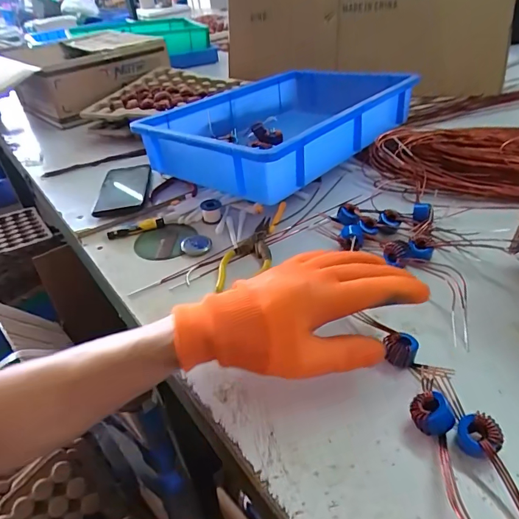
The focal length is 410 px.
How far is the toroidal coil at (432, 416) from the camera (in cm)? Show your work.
Edge pixels: (410, 414), (454, 414)
Real span ≈ 3.4 cm
Span in pixels = 454 - 410 = 44 px
Distance = focal length * real span / span in pixels = 410 * 3.4 / 44 = 31.7 cm
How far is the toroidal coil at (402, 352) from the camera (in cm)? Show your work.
Edge pixels: (400, 332), (400, 368)
Real span ≈ 3.2 cm
Span in pixels = 368 - 332 = 36 px
Distance = focal length * real span / span in pixels = 410 * 3.2 / 36 = 36.4 cm
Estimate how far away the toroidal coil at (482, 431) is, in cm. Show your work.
Edge pixels: (455, 436), (503, 436)
Real span ≈ 3.5 cm
Span in pixels = 503 - 455 = 48 px
Distance = focal length * real span / span in pixels = 410 * 3.5 / 48 = 29.9 cm
